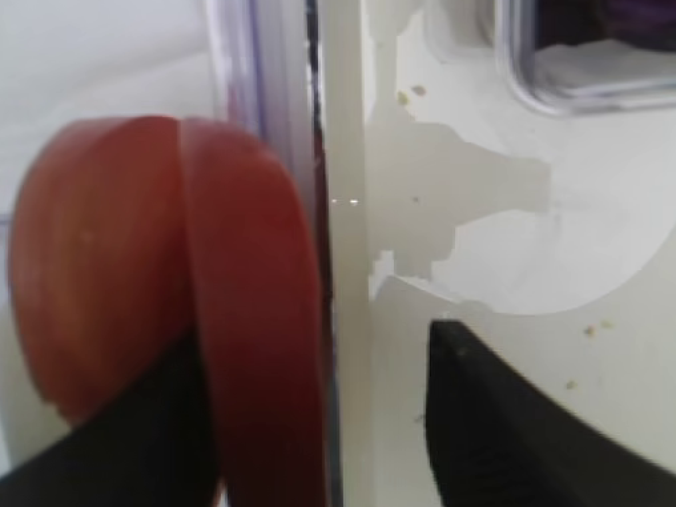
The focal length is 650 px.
Query: From the viewpoint of this shot, is the point at (224, 79) under 30 cm away?
Result: Yes.
Query: The point at (650, 254) or the point at (282, 320): which one is nearer the camera? Answer in a sentence.
Result: The point at (282, 320) is closer.
Query: depth of the point at (626, 224)
Report lengths in cm. Tell me briefly.
Result: Somewhere near 15.1 cm.
Query: distance camera the point at (264, 133)
Report lengths in cm. Answer in a sentence.
Result: It's 14.6 cm away.
Query: is the point at (97, 95) closer than 10 cm to the camera
Result: No.
Query: What's the camera's distance to the point at (125, 100)? Report lengths in cm. Answer in a sentence.
Result: The camera is 14.4 cm from the point at (125, 100).
Query: What is the direct line distance between the point at (97, 95) and the point at (125, 100)? Report lengths in cm. Tell me briefly.
Result: Around 0.6 cm, point to point.
